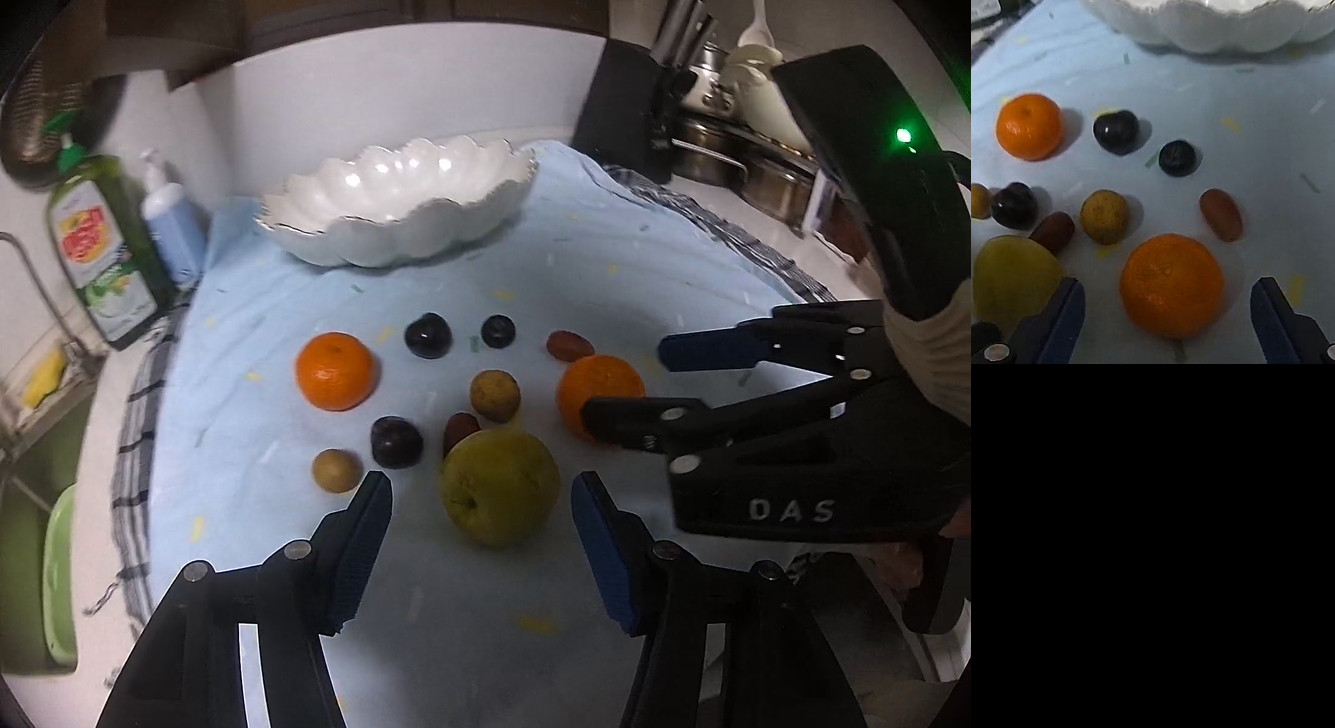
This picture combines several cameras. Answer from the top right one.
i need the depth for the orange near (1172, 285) Estimated at 128 mm.
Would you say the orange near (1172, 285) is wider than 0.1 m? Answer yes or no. No.
